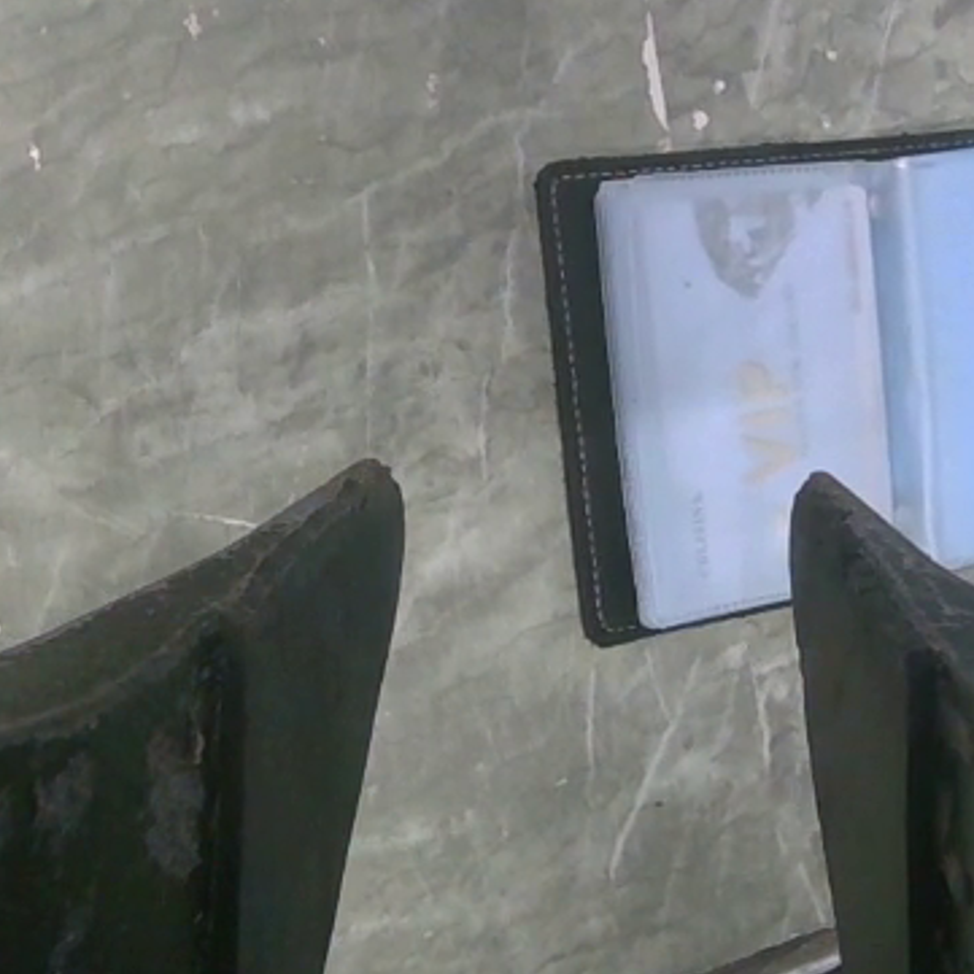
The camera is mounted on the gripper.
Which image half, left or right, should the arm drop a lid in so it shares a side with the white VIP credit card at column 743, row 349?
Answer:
right
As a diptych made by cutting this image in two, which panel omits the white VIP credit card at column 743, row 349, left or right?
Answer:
left
